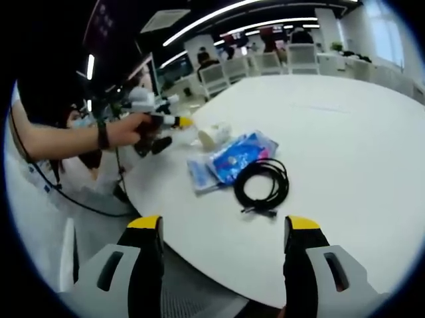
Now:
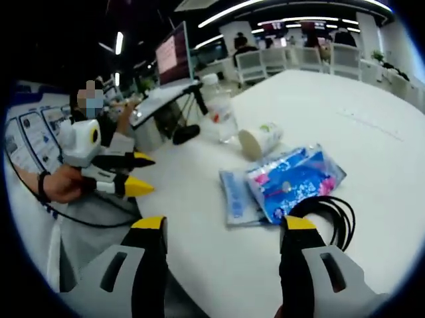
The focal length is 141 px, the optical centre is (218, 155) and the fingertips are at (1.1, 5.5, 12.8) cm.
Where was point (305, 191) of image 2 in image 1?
[246, 160]
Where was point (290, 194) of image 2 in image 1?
[236, 165]
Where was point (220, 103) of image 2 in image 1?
[184, 114]
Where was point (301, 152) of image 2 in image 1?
[243, 137]
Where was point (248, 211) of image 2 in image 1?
[209, 182]
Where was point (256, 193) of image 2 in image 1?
[214, 170]
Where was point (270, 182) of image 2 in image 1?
[222, 160]
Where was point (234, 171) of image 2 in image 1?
[197, 160]
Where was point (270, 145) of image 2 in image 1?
[221, 138]
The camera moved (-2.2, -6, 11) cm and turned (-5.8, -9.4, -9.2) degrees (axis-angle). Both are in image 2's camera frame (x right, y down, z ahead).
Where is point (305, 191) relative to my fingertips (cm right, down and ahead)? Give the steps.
Same point in image 1: (246, 160)
Lens distortion: too large to triangulate
Depth ≈ 18.3 cm
Right of the camera ≈ 13.4 cm
Down from the camera ≈ 5.5 cm
Offset = (right, down, depth) - fingertips = (13.4, 5.5, 18.3) - (1.1, 5.5, 12.8) = (12.3, 0.0, 5.5) cm
Between the fingers? no
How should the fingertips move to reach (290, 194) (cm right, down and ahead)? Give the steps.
Same point in image 1: (236, 165)
Lens distortion: too large to triangulate
Depth ≈ 18.7 cm
Right of the camera ≈ 10.9 cm
Down from the camera ≈ 5.8 cm
Offset = (right, down, depth) - fingertips = (10.9, 5.8, 18.7) - (1.1, 5.5, 12.8) = (9.8, 0.3, 5.9) cm
Between the fingers? no
